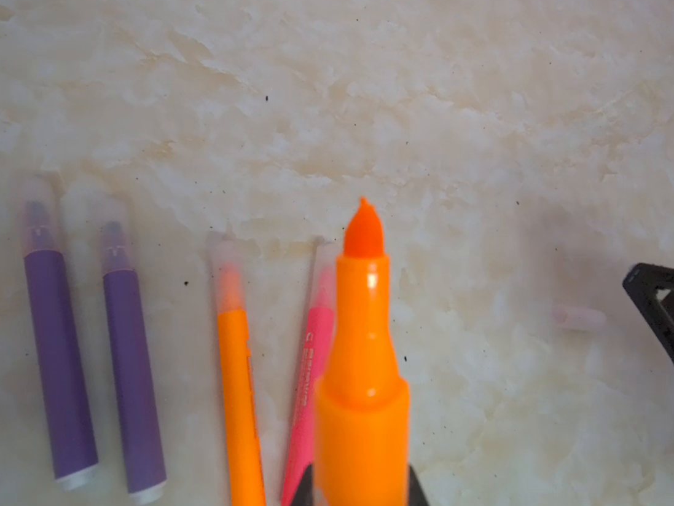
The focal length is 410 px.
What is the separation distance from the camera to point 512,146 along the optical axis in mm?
332

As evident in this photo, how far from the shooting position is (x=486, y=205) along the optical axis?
304 mm

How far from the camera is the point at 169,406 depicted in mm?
205

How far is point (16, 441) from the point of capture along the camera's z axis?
0.604 feet

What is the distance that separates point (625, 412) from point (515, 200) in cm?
16.3

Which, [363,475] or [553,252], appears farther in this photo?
[553,252]

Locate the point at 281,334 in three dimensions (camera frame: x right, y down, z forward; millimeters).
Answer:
(-30, 42, 231)

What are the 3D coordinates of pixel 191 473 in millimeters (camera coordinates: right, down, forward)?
(-68, 97, 199)

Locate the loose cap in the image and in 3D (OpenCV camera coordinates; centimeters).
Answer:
(578, 318), at (18.1, 4.5, 29.9)

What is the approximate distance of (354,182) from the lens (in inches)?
10.82

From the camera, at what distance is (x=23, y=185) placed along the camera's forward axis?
0.702 ft

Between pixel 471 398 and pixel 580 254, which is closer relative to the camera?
pixel 471 398

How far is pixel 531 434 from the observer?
0.26 m

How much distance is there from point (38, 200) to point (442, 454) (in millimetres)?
249

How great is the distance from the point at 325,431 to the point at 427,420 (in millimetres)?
198

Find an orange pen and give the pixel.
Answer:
(363, 370)

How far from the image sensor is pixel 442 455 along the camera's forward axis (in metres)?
0.24

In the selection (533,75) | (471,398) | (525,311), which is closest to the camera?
(471,398)

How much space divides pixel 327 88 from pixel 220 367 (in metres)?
0.19
